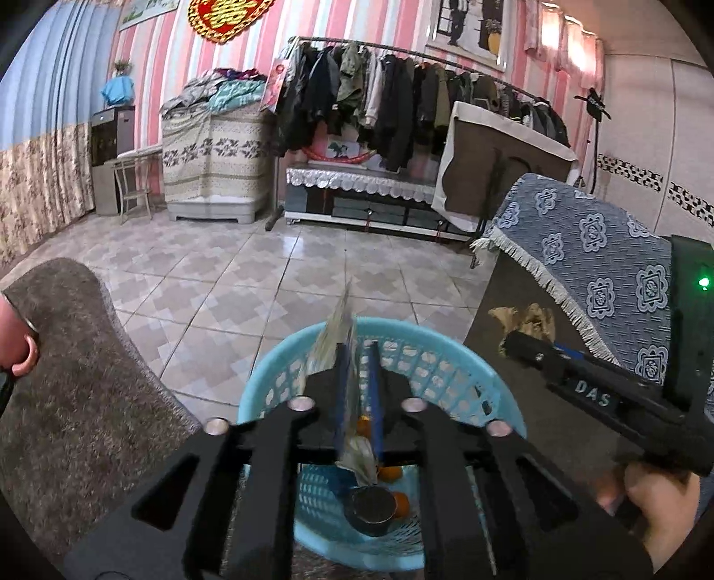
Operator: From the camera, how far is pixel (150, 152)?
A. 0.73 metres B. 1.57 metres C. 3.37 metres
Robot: B
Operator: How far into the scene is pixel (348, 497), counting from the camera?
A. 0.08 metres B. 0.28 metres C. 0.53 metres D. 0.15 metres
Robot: B
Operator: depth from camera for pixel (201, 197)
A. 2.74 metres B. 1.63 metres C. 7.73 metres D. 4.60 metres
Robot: B
